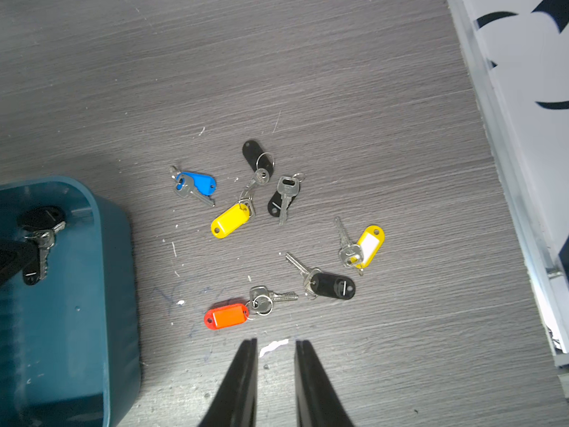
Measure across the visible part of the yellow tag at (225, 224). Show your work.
Actual size ≈ 5.1 cm
Endpoints: (212, 234), (249, 207)
Size in the image = sqrt((249 - 212)^2 + (234 - 207)^2) = 46 px
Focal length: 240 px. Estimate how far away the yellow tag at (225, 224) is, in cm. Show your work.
Depth = focal length * actual size / size in the image = 240 * 5.1 / 46 = 26.6 cm
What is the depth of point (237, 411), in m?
0.07
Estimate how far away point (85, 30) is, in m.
0.33
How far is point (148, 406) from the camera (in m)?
0.26
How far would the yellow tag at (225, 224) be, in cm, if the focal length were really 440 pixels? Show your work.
Depth = focal length * actual size / size in the image = 440 * 5.1 / 46 = 48.8 cm
